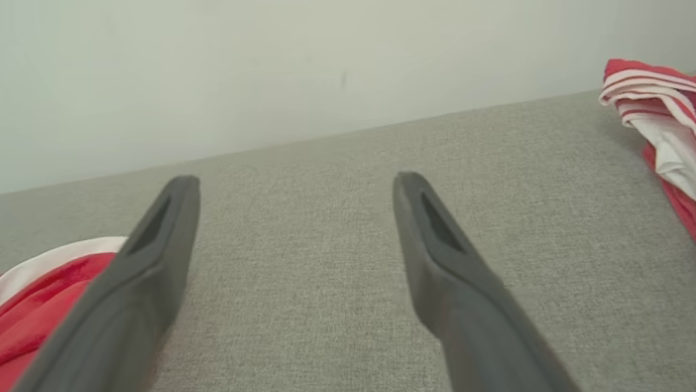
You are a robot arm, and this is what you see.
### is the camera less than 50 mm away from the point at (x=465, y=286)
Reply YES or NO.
NO

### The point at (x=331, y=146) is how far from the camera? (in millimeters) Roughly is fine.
427

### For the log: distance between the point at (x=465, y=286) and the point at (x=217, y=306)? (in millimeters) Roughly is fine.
217

